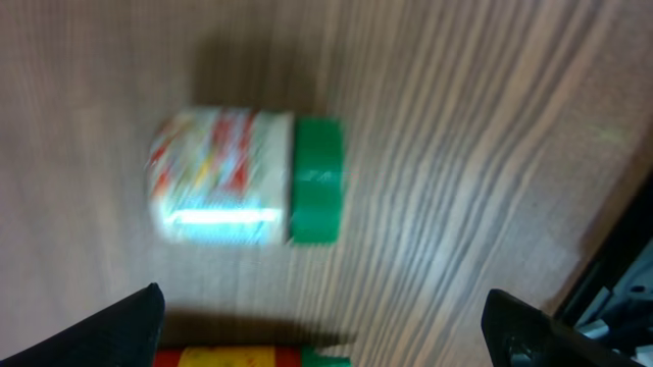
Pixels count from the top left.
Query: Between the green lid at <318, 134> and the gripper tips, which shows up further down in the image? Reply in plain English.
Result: In the image, the gripper tips appear further down.
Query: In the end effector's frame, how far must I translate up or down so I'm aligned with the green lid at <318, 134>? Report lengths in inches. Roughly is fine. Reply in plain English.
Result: The gripper's vertical error to the green lid at <318, 134>, expressed in its own frame, is 1 inch up.
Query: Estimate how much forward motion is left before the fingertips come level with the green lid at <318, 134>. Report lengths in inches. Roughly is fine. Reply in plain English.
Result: Along the tool axis, the green lid at <318, 134> sits beyond the tool tip by 3 inches.
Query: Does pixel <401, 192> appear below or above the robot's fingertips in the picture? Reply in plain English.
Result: In the picture, pixel <401, 192> is above the robot's fingertips.
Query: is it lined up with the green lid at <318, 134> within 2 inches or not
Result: Yes
